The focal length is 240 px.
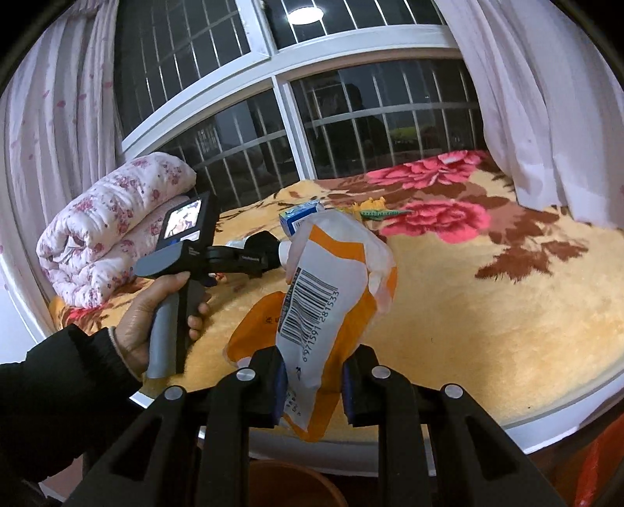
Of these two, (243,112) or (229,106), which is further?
(243,112)

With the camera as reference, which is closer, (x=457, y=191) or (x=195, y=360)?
(x=195, y=360)

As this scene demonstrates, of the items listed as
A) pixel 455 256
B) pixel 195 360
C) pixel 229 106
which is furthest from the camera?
pixel 229 106

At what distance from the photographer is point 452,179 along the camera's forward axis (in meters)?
0.510

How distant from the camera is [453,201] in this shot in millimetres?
422

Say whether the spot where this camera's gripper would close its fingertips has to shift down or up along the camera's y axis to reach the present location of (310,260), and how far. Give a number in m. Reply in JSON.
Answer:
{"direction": "up", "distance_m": 0.041}

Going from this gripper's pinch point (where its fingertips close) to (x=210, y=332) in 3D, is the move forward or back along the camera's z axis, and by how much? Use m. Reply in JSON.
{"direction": "forward", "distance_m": 0.106}

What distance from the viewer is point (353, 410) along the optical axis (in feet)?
0.226

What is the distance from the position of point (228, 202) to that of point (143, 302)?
2.996 feet

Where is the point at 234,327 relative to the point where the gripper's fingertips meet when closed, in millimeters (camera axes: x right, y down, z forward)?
(-85, 22, 106)

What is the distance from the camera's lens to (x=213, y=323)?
0.249 metres

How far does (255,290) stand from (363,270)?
231mm

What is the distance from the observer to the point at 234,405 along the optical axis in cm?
6.4

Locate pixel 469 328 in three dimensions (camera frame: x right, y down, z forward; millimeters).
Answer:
(119, 44, 153)

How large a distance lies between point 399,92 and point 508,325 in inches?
32.59

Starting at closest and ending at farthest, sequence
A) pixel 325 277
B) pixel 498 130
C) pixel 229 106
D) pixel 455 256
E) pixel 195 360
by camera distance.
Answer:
pixel 325 277 < pixel 195 360 < pixel 455 256 < pixel 498 130 < pixel 229 106

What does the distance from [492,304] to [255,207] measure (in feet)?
2.308

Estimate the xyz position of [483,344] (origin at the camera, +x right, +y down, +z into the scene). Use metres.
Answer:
(0.121, 0.054, 0.136)

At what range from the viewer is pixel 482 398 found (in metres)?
0.110

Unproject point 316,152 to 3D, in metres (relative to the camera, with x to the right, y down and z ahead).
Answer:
(0.008, -0.437, 0.815)

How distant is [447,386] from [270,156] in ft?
3.121

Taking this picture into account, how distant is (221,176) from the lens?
94.1cm

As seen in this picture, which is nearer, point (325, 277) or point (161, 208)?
point (325, 277)

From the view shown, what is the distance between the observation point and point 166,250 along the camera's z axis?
0.687 feet

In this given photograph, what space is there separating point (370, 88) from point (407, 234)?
63.4cm

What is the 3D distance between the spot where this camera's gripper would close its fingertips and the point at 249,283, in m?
0.221

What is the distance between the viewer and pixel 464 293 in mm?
188
